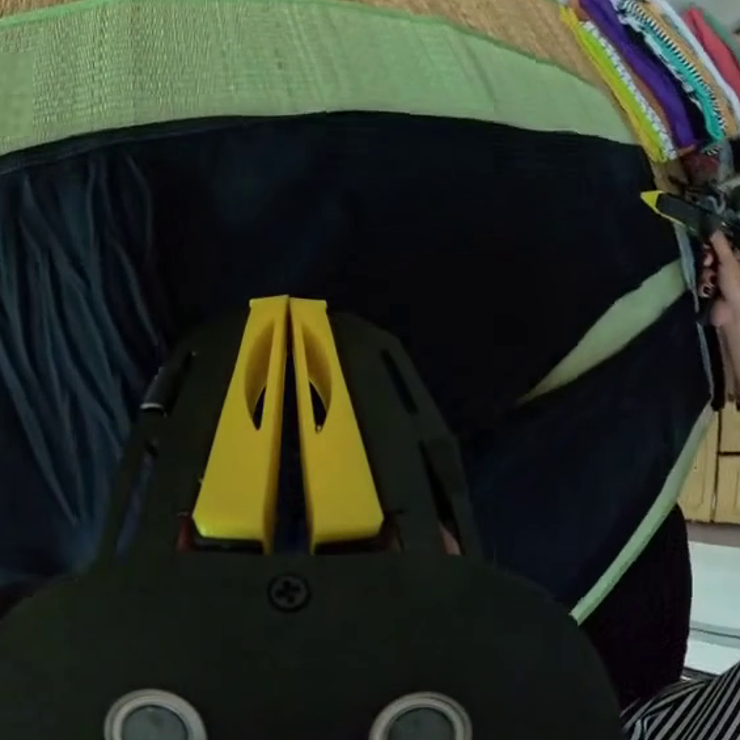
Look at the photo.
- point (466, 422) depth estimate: 22.5cm
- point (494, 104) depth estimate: 27.9cm
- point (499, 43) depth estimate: 30.6cm
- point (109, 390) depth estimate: 13.2cm
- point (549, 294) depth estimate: 27.6cm
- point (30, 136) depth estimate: 11.5cm
